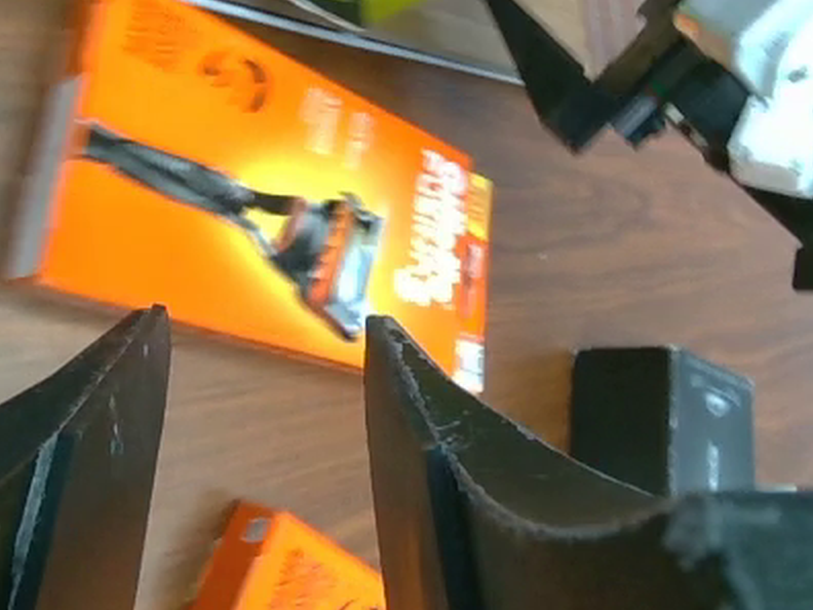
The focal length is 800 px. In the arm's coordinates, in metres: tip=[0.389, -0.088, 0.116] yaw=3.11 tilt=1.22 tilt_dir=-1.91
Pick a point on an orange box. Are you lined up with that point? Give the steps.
Orange box: at (210, 179)
Going straight down, the gripper lands at: (34, 362)
Offset right in the picture ≈ 0.042 m
Offset up in the picture ≈ 0.057 m
Picture right, in the arm's axes = (cos(yaw), sin(yaw)) = (cos(3.11), sin(3.11)) = (-1.000, 0.032)
Picture up, in the arm's axes = (-sin(yaw), cos(yaw)) = (-0.032, -1.000)
Move = offset right × picture right + offset up × picture up = 0.042 × (-1.000, 0.032) + 0.057 × (-0.032, -1.000) = (-0.044, -0.056) m
Goal = tip + move = (0.389, -0.088) + (-0.044, -0.056) = (0.345, -0.144) m
Distance to move = √((-0.044)² + (-0.056)²) = 0.071 m
Lined up (within 0.02 m)? 0.071 ≥ 0.02, so no
